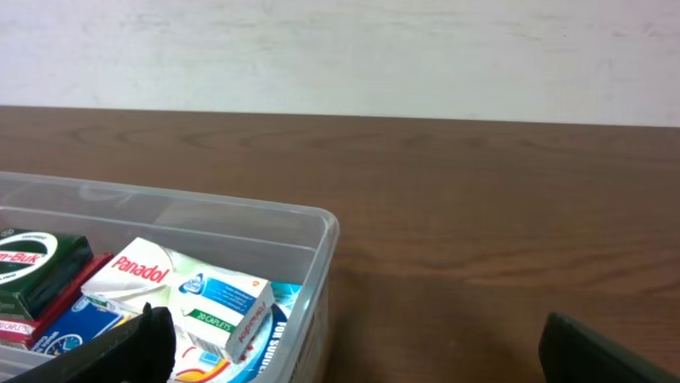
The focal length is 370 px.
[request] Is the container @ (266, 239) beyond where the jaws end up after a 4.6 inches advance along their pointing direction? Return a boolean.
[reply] True
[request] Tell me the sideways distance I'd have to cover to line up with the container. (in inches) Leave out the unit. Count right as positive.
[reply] -2.7
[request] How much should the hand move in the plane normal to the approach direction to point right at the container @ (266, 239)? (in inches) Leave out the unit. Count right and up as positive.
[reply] (-2.7, -2.6)
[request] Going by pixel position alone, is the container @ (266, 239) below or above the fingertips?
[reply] Above
